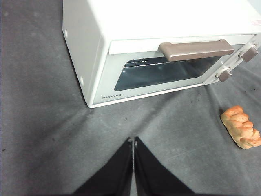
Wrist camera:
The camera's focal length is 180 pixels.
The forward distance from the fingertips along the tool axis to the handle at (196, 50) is seventeen centimetres.
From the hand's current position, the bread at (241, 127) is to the right.
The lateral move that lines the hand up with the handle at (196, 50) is nine centimetres to the right.
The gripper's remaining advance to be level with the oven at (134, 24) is fourteen centimetres.
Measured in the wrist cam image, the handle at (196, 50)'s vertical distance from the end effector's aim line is four centimetres up.
